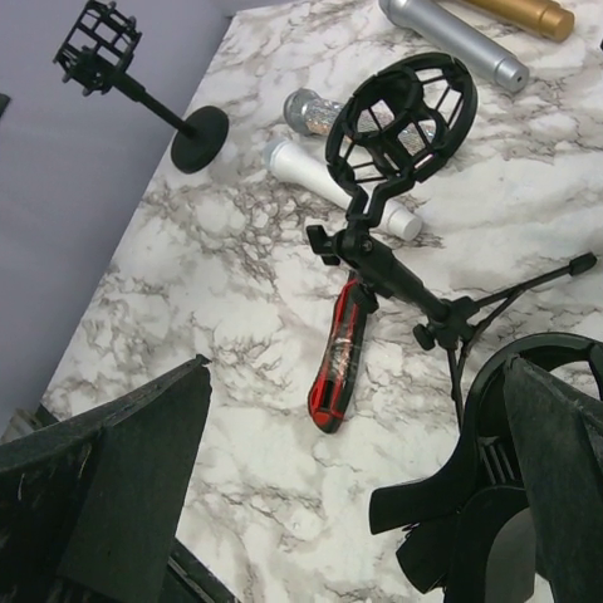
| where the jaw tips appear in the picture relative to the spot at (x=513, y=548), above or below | above |
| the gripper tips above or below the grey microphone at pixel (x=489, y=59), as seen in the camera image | below |
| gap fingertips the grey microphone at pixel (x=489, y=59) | 0.431 metres |
